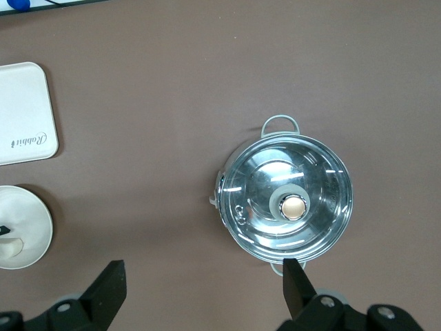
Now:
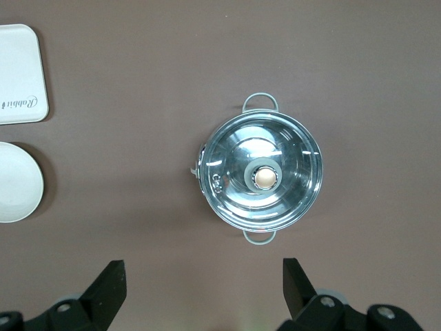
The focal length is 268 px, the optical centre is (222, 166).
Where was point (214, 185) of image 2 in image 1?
[237, 217]
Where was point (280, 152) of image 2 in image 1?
[302, 174]
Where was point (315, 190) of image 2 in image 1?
[345, 215]
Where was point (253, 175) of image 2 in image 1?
[280, 205]
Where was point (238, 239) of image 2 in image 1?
[264, 269]
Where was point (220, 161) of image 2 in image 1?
[240, 187]
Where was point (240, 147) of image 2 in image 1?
[259, 171]
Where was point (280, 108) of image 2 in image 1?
[300, 129]
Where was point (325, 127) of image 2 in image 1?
[347, 144]
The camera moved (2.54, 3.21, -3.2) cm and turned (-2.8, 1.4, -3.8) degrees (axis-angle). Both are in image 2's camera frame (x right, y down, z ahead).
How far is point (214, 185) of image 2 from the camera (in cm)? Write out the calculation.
In image 1: (237, 217)
Lens distortion: small
Corrected for the turn = (237, 217) rotated by (2.8, -1.4, 3.8) degrees = (227, 204)
Shift in y = 204 - 185 = 19 px
Pixels from centre = 204 - 166 = 38 px
Depth = (focal length * move down - pixels from centre * move ahead) / shift = (268 * 3.21 - 38 * (-3.2)) / 19 = (860.28 - (-121.6)) / 19 = 981.88 / 19 = 51.7 cm
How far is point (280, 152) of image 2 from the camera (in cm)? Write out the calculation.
In image 1: (302, 174)
Lens distortion: small
Corrected for the turn = (302, 174) rotated by (2.8, -1.4, 3.8) degrees = (295, 166)
Shift in x = 295 - 280 = 15 px
Pixels from centre = 295 - 222 = 73 px
Depth = (focal length * move right - pixels from centre * move ahead) / shift = (268 * 2.54 - 73 * (-3.2)) / 15 = (680.72 - (-233.6)) / 15 = 914.32 / 15 = 61.0 cm
